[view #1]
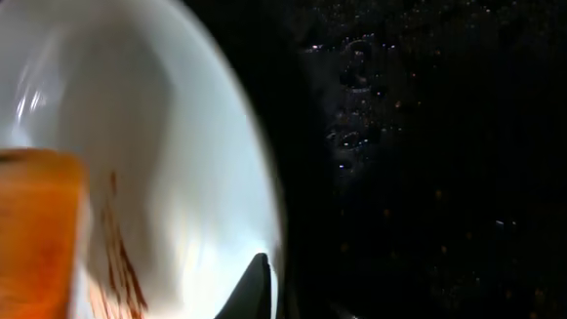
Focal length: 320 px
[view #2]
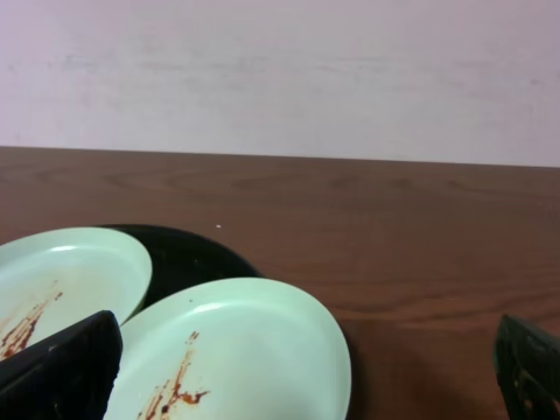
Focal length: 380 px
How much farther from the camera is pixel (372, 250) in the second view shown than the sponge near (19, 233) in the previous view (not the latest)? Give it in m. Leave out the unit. 0.318
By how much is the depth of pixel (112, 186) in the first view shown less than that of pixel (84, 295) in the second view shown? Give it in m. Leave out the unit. 0.208
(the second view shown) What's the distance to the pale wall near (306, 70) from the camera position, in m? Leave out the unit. 0.548
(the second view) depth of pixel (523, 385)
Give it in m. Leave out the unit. 0.081
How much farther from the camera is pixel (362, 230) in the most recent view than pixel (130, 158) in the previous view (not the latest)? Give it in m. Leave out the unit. 0.304
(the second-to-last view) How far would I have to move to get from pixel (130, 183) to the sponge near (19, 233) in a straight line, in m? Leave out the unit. 0.050
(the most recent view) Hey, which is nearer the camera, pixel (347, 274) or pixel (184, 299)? pixel (184, 299)
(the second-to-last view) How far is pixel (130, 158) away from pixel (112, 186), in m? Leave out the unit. 0.016
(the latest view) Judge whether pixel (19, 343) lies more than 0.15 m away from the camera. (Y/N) Y
